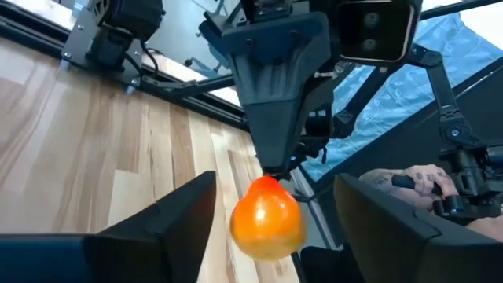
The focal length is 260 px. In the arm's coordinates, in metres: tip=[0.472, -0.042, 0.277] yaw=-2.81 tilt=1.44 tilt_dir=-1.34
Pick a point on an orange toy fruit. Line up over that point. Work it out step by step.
Orange toy fruit: pixel (267, 224)
Spot straight below the gripper: (272, 193)
Gap right in the image ≈ 0.001 m
Gap up in the image ≈ -0.012 m
Image right, in the arm's axes = (cos(yaw), sin(yaw)) = (cos(-2.81), sin(-2.81)) = (-0.946, -0.326)
Image up, in the arm's axes = (-sin(yaw), cos(yaw)) = (0.326, -0.946)
Move = gap right · image right + gap up · image up = 0.001 · (-0.946, -0.326) + (-0.012) · (0.326, -0.946) = (-0.005, 0.011) m
Goal = tip + move = (0.472, -0.042) + (-0.005, 0.011) = (0.467, -0.031) m
Distance to move = √((-0.005)² + 0.011²) = 0.012 m
Lined up before moving (within 0.02 m)? 0.012 < 0.02, so yes
